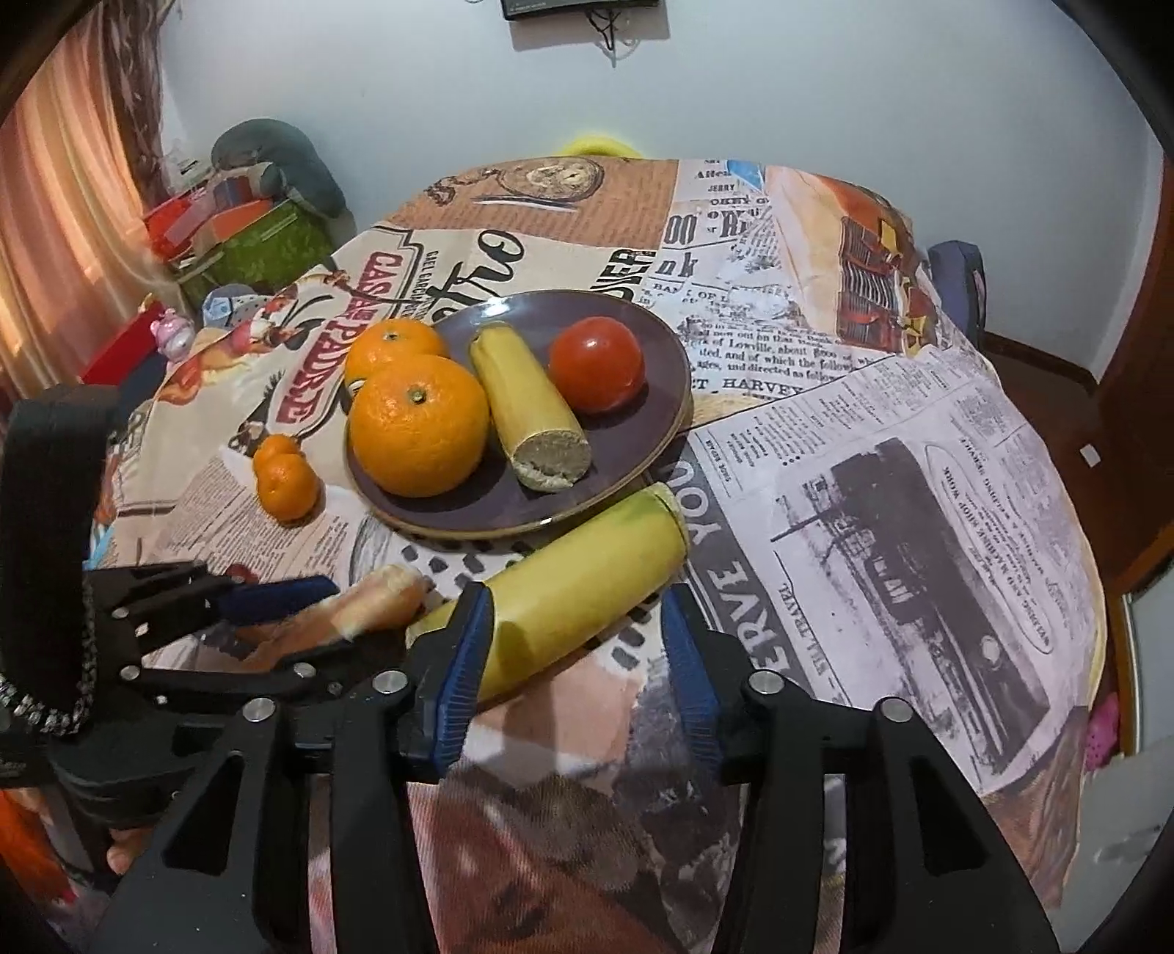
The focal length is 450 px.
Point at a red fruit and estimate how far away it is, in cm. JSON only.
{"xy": [596, 359], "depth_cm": 20.7}
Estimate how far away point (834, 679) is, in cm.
14.1
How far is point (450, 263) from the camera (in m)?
0.406
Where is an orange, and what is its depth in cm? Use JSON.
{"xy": [417, 425], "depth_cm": 17.8}
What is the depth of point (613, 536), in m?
0.157
